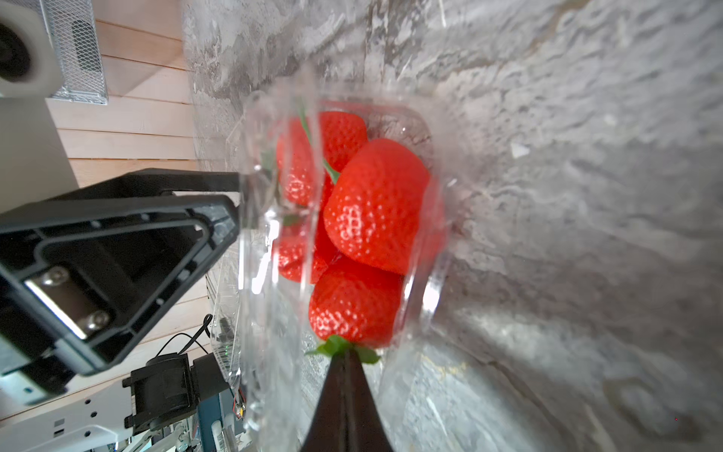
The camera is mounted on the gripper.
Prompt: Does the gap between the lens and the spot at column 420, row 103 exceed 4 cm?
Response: yep

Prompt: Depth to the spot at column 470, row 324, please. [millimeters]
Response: 88 mm

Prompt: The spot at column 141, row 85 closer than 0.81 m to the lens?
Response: yep

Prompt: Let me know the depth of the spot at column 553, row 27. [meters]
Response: 0.061 m

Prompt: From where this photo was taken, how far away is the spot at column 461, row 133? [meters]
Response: 0.083 m

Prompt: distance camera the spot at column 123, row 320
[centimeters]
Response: 10.5 cm

